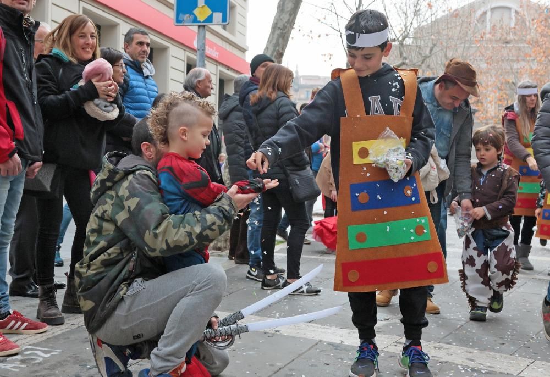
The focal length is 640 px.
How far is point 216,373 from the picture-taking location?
10.6 ft

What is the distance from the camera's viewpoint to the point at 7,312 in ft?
12.5

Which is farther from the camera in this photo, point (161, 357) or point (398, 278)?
point (398, 278)

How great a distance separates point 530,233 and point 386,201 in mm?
4700

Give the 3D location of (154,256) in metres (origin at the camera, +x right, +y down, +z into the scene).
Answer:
(-0.51, 0.29, 2.69)

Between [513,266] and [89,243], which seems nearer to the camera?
[89,243]

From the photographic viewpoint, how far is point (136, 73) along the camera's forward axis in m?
5.44

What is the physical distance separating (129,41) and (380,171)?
10.1 feet

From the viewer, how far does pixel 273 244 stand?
5539mm

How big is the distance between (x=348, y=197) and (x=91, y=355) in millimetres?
1638

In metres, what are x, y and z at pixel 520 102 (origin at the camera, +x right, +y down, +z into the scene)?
(2.71, -0.95, 7.02)

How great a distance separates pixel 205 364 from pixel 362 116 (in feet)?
4.90

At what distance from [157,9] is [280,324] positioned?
14.5 metres

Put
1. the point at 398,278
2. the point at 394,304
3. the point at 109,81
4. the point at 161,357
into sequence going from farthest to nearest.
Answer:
the point at 394,304 > the point at 109,81 > the point at 398,278 > the point at 161,357

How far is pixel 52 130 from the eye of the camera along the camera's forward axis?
4.13m

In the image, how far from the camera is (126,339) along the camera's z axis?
108 inches

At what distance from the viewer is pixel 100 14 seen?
13555 mm

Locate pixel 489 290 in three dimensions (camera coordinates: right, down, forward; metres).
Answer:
(1.58, 0.75, 4.67)

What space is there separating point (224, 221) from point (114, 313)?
616 mm

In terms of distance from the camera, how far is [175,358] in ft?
8.73

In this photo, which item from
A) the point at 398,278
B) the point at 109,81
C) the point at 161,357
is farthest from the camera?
the point at 109,81

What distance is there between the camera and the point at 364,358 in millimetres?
3277

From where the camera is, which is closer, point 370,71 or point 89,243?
point 89,243
